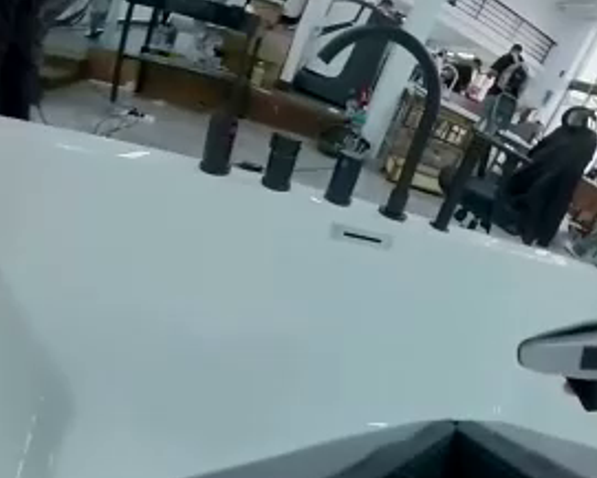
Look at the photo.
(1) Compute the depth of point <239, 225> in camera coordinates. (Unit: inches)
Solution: approximately 21.3 inches
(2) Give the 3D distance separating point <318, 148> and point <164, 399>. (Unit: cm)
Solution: approximately 242.6 centimeters
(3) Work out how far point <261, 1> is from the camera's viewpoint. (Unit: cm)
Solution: approximately 309.3 centimeters
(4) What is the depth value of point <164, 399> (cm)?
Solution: approximately 62.9 centimeters
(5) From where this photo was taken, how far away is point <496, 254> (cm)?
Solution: approximately 57.7 centimeters
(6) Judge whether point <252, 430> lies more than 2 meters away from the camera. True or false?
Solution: false
